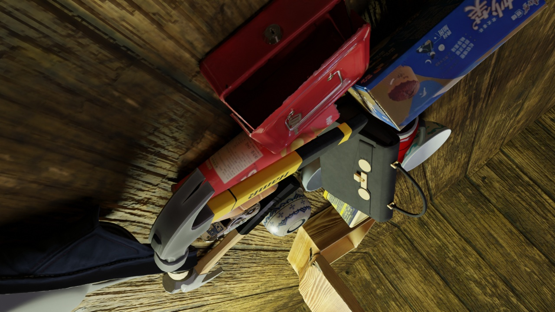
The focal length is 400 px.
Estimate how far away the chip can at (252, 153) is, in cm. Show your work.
Edge pixels: (206, 180), (334, 104)
Physical size across the line of sight: about 19.8 cm
Apparent size = sqrt((334 - 206)^2 + (180 - 104)^2) = 149 px
Distance = focal length * physical size / apparent size = 400 * 19.8 / 149 = 53.2 cm
